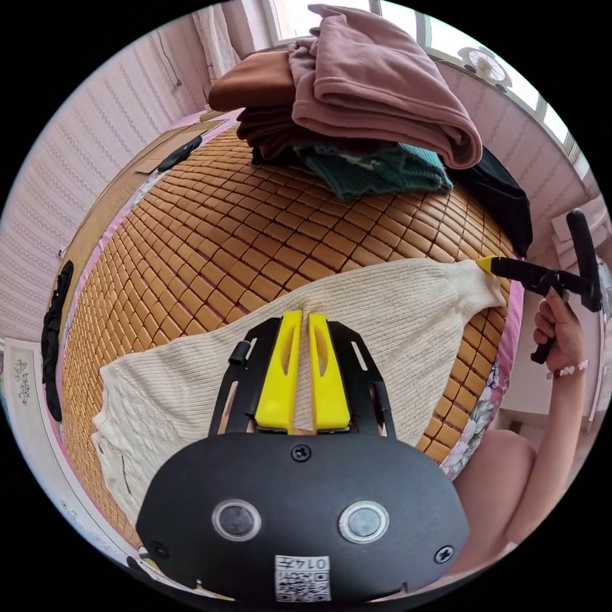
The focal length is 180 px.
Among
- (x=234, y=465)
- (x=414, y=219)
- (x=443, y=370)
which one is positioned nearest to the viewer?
(x=234, y=465)

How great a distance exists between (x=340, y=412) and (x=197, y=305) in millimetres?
241

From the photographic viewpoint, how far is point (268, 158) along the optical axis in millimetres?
234

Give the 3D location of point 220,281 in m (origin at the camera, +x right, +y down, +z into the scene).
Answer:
(-0.125, -0.042, 0.234)

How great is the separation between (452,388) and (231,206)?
43.8 cm

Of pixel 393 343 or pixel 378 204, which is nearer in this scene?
pixel 393 343

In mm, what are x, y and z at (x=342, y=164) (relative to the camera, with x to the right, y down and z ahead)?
(53, -235, 227)

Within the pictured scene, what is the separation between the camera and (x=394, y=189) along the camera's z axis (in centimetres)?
23.4

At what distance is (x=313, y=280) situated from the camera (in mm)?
219

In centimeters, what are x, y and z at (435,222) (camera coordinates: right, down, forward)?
(20.6, -14.3, 22.7)

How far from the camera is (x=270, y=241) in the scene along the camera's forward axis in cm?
24.1

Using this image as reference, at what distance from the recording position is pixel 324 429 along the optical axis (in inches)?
2.37

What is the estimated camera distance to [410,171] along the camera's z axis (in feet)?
0.671

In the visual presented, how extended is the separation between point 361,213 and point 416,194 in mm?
127

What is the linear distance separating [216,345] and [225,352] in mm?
16

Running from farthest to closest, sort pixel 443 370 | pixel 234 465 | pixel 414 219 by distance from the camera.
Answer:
pixel 414 219 → pixel 443 370 → pixel 234 465

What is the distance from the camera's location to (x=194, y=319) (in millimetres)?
223

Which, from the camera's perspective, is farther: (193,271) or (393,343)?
(193,271)

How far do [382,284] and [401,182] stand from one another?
0.188 m

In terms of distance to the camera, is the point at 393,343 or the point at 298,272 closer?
the point at 393,343

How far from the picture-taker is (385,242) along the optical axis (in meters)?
0.225

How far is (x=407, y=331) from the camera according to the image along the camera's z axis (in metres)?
0.182

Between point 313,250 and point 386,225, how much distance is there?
0.115 m
